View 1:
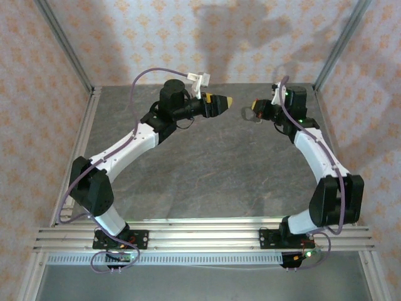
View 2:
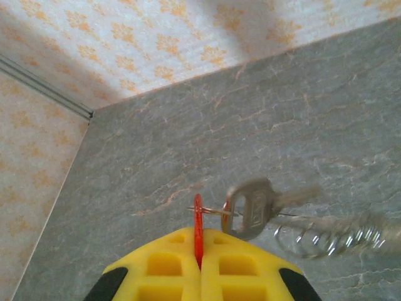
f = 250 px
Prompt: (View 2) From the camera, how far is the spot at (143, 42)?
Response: The spot at (143, 42) appears at a camera distance of 507 mm.

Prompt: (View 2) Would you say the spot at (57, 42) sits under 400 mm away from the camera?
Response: No

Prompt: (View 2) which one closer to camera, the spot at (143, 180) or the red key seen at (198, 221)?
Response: The spot at (143, 180) and the red key seen at (198, 221) differ in depth, and the closer of them is the red key seen at (198, 221).

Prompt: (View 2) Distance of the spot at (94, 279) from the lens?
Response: The spot at (94, 279) lies at roughly 463 mm from the camera.

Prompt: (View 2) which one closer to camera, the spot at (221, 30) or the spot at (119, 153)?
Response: For the spot at (221, 30) versus the spot at (119, 153), closer to the camera is the spot at (221, 30).

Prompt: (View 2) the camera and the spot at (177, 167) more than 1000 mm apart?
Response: No

